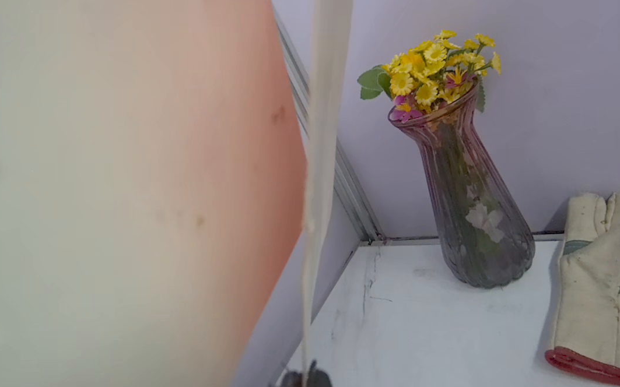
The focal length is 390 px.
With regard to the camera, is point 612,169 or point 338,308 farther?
point 338,308

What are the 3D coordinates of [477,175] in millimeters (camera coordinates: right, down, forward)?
(180, -19, 421)

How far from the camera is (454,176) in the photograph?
1.385 ft

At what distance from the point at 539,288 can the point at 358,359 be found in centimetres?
21.3

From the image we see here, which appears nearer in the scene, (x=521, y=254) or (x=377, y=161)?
(x=521, y=254)

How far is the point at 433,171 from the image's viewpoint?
433 mm

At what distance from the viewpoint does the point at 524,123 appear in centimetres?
48.0

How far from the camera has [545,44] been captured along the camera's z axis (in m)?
0.42

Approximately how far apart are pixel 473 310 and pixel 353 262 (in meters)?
0.22

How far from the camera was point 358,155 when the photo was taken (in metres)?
0.63

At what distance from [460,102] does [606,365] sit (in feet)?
0.78

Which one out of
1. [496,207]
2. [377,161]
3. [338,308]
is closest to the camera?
[496,207]

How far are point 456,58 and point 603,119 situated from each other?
199 millimetres

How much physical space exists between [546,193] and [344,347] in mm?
323

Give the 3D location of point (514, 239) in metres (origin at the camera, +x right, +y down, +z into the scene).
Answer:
(0.227, 0.047, 0.439)

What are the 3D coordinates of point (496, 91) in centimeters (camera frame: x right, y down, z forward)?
(22.9, -11.8, 47.6)

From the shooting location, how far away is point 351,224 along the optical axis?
686mm

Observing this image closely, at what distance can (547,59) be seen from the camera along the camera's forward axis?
429 millimetres

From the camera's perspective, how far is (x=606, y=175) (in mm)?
466

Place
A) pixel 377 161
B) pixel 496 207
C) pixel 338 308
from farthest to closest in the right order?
pixel 377 161 > pixel 338 308 > pixel 496 207

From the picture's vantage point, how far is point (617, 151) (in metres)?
0.45

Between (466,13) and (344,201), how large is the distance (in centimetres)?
33.6

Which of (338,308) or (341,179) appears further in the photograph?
(341,179)
